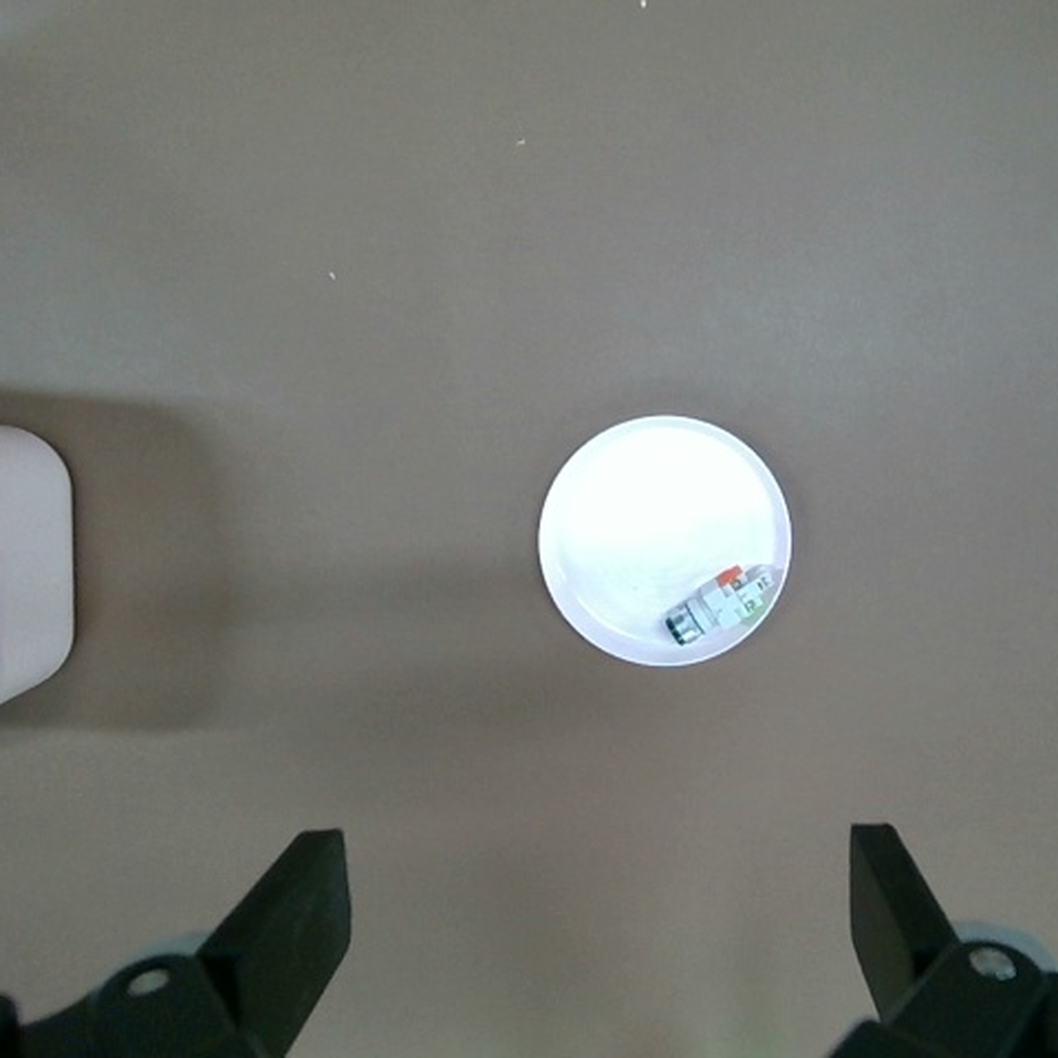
If the white box located at <5, 483> were slid straight up to the top edge of the photo, would it still be in the left half?
yes
Suppose the white box located at <5, 483> gets flicked horizontally so it leaves the picture as soon as possible. Does it go right or left?
left
